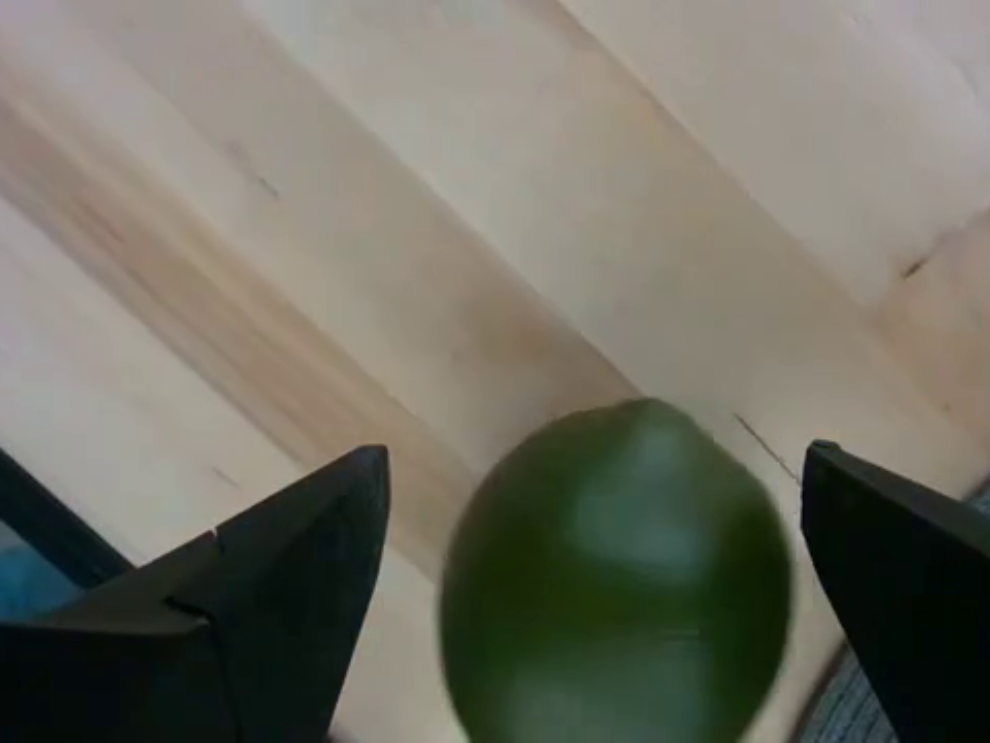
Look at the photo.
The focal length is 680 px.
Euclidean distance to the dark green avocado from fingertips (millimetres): 19
